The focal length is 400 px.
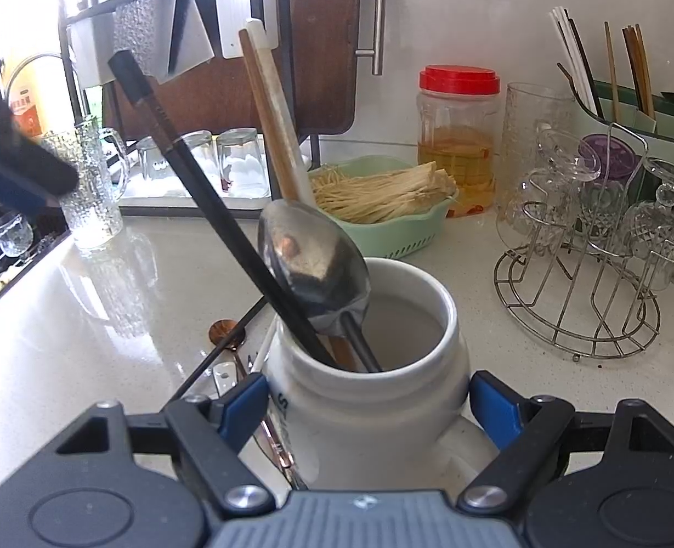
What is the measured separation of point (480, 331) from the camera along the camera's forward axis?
0.309 meters

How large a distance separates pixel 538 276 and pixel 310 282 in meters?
0.307

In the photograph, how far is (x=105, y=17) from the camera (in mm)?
360

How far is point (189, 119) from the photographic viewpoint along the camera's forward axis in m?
0.506

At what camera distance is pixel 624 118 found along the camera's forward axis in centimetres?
35.4

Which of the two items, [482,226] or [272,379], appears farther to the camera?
[482,226]

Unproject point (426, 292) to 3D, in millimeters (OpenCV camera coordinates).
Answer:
(31, 6, 139)

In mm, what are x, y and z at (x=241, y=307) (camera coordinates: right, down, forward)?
(-84, 29, 350)

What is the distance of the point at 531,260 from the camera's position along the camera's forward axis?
1.229 ft

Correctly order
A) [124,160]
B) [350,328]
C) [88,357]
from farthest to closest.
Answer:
[124,160] > [88,357] > [350,328]

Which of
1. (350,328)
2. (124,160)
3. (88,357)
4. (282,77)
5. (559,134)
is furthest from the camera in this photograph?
(124,160)

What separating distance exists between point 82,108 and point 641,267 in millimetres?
695

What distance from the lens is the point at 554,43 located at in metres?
0.389

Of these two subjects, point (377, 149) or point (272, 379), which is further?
point (377, 149)

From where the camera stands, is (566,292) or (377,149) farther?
(377,149)

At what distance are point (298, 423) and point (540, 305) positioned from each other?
28.0 cm

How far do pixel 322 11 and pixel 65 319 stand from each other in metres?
0.446

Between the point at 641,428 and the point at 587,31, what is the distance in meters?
0.510

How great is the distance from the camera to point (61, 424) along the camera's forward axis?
0.249 m

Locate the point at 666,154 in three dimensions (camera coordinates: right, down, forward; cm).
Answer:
(35.1, -13.2, 31.6)

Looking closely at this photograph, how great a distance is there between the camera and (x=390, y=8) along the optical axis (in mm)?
425

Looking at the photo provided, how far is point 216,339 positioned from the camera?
31.5 centimetres

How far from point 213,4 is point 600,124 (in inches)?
16.88
